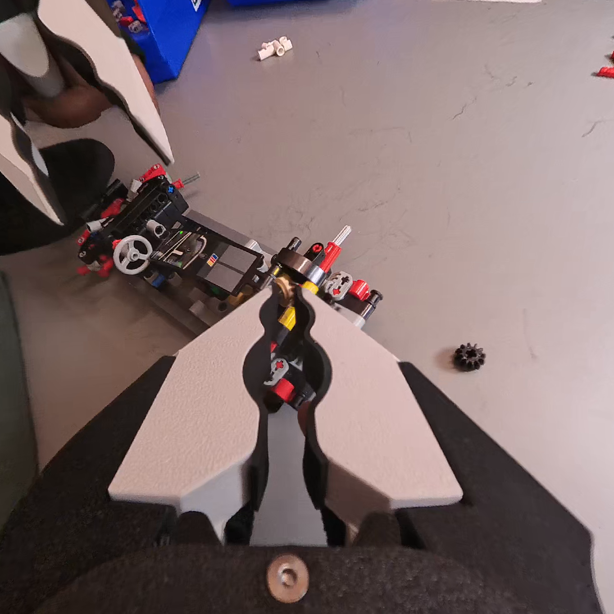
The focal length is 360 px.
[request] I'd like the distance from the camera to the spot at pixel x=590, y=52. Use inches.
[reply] 10.5 in
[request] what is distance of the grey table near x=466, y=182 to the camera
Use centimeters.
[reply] 23.6 cm
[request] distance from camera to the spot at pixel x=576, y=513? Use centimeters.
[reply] 14.1 cm
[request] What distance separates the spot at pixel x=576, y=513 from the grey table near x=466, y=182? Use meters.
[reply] 0.184 m
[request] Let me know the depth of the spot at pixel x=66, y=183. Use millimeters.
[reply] 327 mm
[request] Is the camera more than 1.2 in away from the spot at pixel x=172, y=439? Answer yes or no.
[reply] yes
